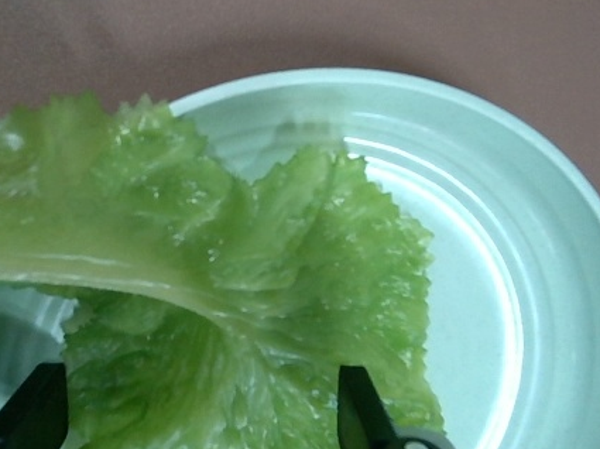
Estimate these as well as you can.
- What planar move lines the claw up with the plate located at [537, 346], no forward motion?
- 10.3 cm to the right, then 1.6 cm up
